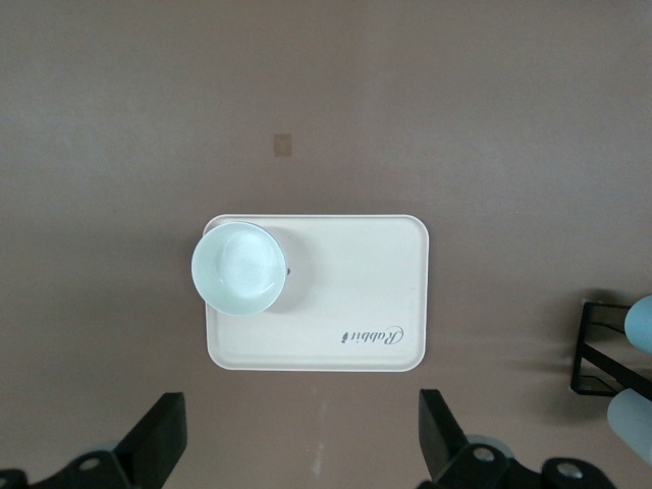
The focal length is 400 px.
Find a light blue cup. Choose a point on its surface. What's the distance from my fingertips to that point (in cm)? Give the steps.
Where the fingertips would meet: pixel (304, 398), depth: about 16.4 cm
Light blue cup: pixel (238, 259), depth: about 53.1 cm
Forward = object depth - fingertip depth = 53.1 - 16.4 = 36.7 cm
Right of the fingertips: about -11.1 cm
Down from the fingertips: about -4.8 cm
Distance = sqrt(forward^2 + right^2 + down^2) = sqrt(36.7^2 + (-11.1)^2 + (-4.8)^2) = 38.6 cm
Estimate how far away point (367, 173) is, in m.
0.528
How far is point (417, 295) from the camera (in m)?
0.545
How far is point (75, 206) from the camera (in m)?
0.546
